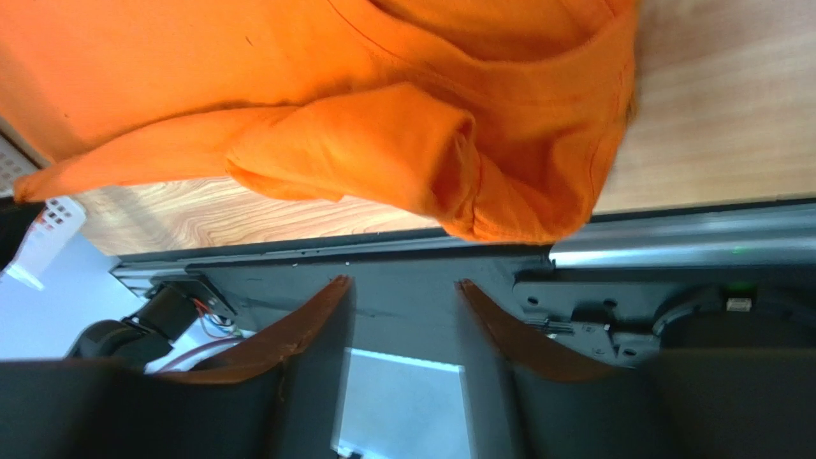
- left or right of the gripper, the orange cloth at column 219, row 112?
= left
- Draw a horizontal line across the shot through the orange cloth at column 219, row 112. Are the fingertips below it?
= yes
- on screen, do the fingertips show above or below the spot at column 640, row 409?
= above
